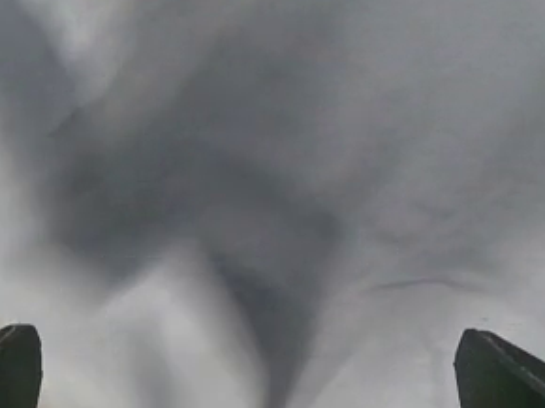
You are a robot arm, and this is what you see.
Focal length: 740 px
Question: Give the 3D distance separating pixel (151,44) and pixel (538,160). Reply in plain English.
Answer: Roughly 18.5 centimetres.

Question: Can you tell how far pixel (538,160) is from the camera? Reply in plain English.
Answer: The depth is 30.0 centimetres.

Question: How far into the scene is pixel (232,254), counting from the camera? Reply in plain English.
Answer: Roughly 35.5 centimetres from the viewpoint.

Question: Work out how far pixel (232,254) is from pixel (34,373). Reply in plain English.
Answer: It comes to 20.9 centimetres.

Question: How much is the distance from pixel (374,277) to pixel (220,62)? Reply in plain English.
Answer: I get 12.1 centimetres.

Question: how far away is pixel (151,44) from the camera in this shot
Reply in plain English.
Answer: Roughly 35.9 centimetres.

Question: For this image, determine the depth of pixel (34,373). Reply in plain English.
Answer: Maybe 14.8 centimetres.

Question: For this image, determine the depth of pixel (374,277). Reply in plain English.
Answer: I'd say 32.9 centimetres.

